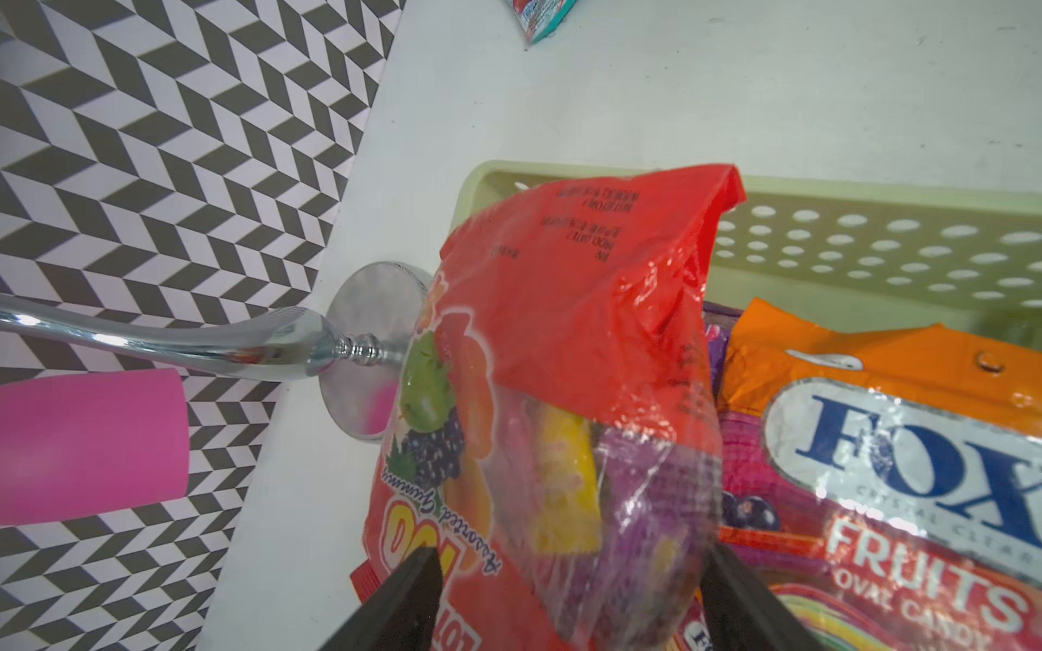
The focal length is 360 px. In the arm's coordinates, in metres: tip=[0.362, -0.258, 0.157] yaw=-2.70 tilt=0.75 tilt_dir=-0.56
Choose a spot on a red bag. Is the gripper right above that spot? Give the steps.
Red bag: at (515, 358)
Where the gripper would land: (553, 555)
Offset right in the picture ≈ -0.012 m
Offset up in the picture ≈ 0.049 m
Picture right, in the arm's axes = (cos(yaw), sin(yaw)) = (cos(-2.70), sin(-2.70)) = (-0.904, -0.427)
Picture up, in the arm's axes = (-sin(yaw), cos(yaw)) = (0.427, -0.904)
Move = offset right × picture right + offset up × picture up = -0.012 × (-0.904, -0.427) + 0.049 × (0.427, -0.904) = (0.032, -0.039) m
New position = tip + move = (0.362, -0.258) + (0.032, -0.039) = (0.394, -0.297) m
Length of the move = √(0.032² + (-0.039)²) = 0.050 m
Lined up (within 0.02 m)? 0.050 ≥ 0.02, so no
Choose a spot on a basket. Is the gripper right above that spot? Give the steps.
Basket: at (863, 256)
Where the gripper would land: (553, 555)
Offset right in the picture ≈ 0.096 m
Offset up in the picture ≈ 0.095 m
Picture right, in the arm's axes = (cos(yaw), sin(yaw)) = (cos(-2.70), sin(-2.70)) = (-0.904, -0.427)
Picture up, in the arm's axes = (-sin(yaw), cos(yaw)) = (0.427, -0.904)
Move = offset right × picture right + offset up × picture up = 0.096 × (-0.904, -0.427) + 0.095 × (0.427, -0.904) = (-0.046, -0.127) m
New position = tip + move = (0.362, -0.258) + (-0.046, -0.127) = (0.316, -0.385) m
Length of the move = √((-0.046)² + (-0.127)²) = 0.135 m
Lined up (within 0.02 m)? 0.135 ≥ 0.02, so no
